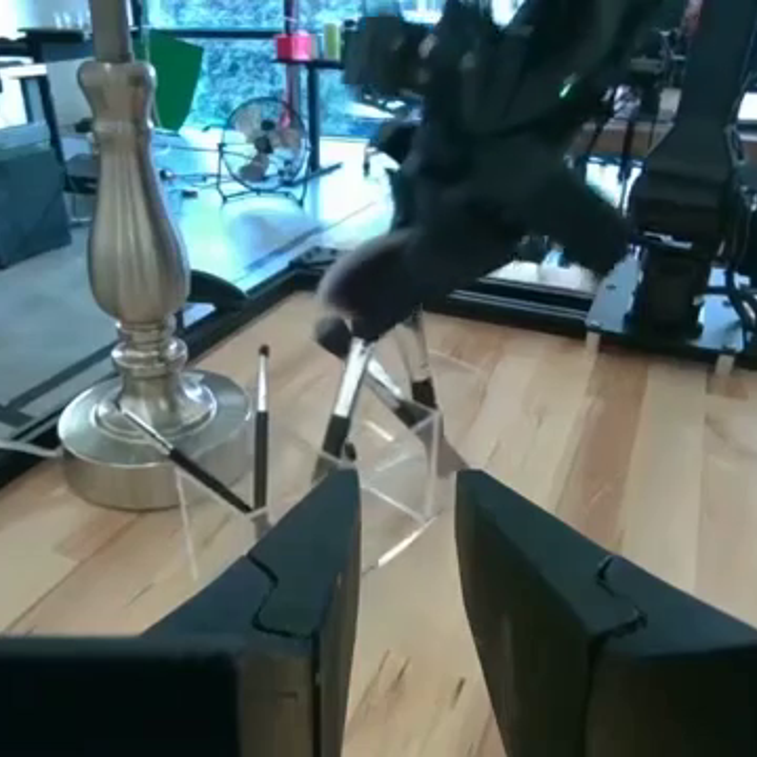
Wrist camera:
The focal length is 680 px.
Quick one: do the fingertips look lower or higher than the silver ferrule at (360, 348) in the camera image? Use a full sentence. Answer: In the camera image, the fingertips appear lower than the silver ferrule at (360, 348).
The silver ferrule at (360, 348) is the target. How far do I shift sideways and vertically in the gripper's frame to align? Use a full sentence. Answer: The in-plane displacement from the gripper axis to the silver ferrule at (360, 348) amounts to 0.005 meters to the left and 0.056 meters down.
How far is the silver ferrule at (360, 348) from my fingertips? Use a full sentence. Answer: The gap from the gripper tips to the silver ferrule at (360, 348) is around 0.278 meters.
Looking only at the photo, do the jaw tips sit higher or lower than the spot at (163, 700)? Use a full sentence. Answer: The jaw tips are higher in the photo.
